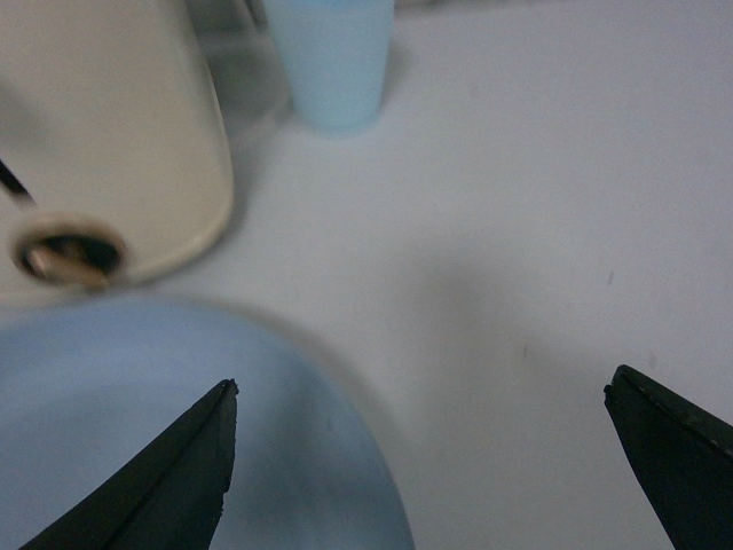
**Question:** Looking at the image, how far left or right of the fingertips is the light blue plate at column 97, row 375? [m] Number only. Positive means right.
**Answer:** -0.122

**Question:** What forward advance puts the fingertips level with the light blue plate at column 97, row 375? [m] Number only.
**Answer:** 0.069

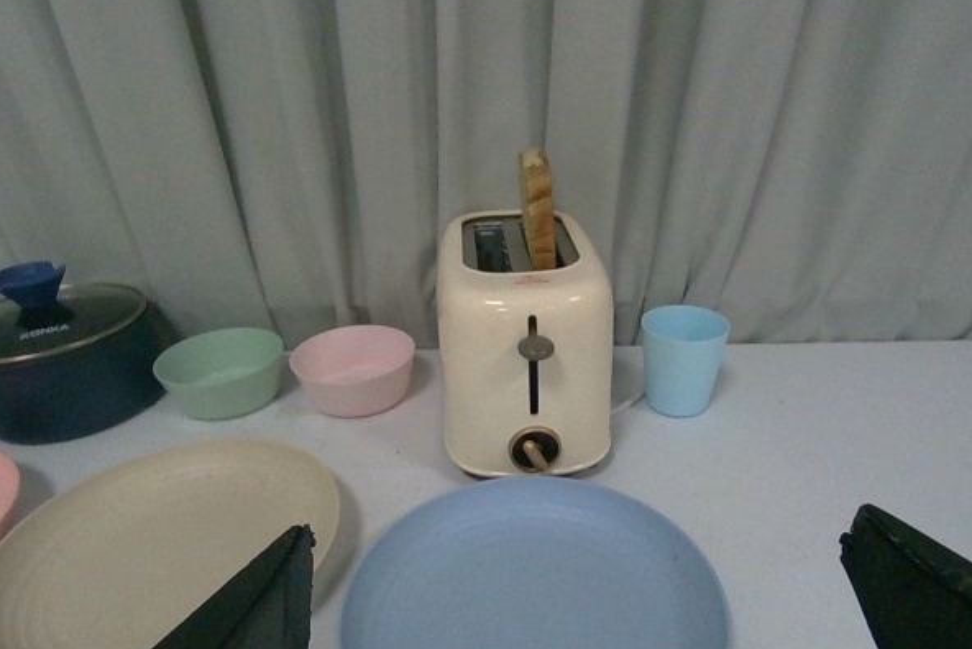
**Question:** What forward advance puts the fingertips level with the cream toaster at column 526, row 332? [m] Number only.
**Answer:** 0.329

